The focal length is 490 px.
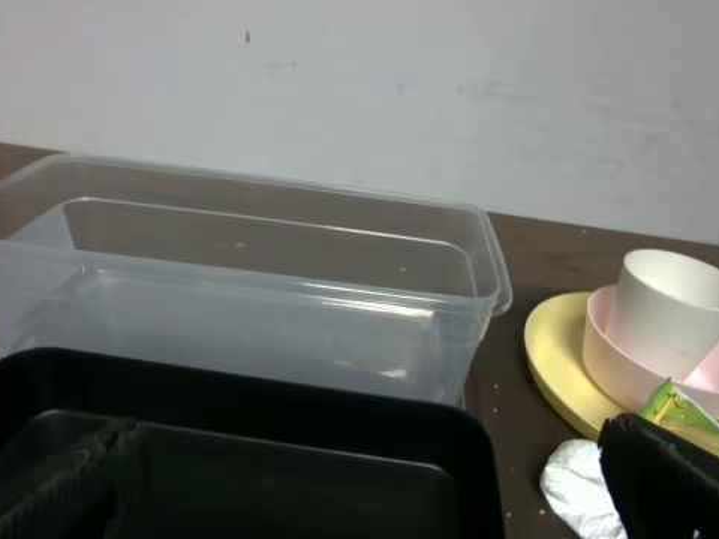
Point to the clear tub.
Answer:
(235, 285)

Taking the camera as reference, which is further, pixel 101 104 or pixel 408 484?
pixel 101 104

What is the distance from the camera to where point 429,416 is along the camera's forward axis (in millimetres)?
269

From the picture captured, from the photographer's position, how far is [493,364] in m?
0.360

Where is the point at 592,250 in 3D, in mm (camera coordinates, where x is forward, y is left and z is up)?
(547, -266, 21)

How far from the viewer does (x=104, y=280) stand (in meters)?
0.260

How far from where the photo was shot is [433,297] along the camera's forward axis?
24.5 centimetres

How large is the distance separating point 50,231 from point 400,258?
0.255m

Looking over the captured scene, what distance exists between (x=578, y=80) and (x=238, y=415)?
485 millimetres

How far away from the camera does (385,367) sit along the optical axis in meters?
0.278

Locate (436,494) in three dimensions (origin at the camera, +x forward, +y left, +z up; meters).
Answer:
(0.265, -0.042, -0.124)

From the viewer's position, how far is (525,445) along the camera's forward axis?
0.297 metres

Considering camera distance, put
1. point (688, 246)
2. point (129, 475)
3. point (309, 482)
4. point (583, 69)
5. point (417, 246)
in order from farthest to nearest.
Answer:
point (688, 246) → point (583, 69) → point (417, 246) → point (309, 482) → point (129, 475)

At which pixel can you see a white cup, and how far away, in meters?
[682,307], 0.291 meters

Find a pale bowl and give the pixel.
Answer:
(670,375)

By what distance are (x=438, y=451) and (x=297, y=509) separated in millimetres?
84

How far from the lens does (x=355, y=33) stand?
0.526 m

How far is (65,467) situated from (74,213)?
13.75 inches

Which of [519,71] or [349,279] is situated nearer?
[349,279]

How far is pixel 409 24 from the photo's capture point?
20.23 inches
